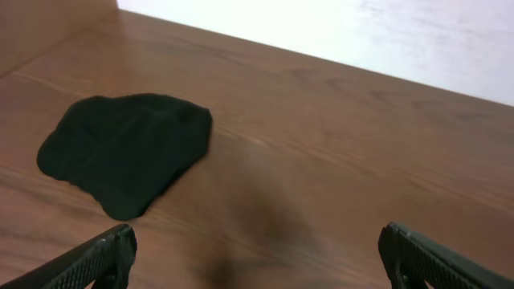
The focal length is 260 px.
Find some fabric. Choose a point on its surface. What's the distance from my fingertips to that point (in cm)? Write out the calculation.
Where the fingertips would meet: at (256, 237), depth ~ 9.5 cm
Fabric: at (125, 141), depth ~ 35.8 cm
Ahead = object depth - fingertip depth = 35.8 - 9.5 = 26.3 cm
Right of the fingertips ~ -18.3 cm
Down from the fingertips ~ -3.8 cm
Distance = sqrt(ahead**2 + right**2 + down**2) = sqrt(26.3**2 + (-18.3)**2 + (-3.8)**2) = 32.3 cm
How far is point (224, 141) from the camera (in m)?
0.45
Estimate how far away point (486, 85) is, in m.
0.62
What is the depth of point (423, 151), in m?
0.50
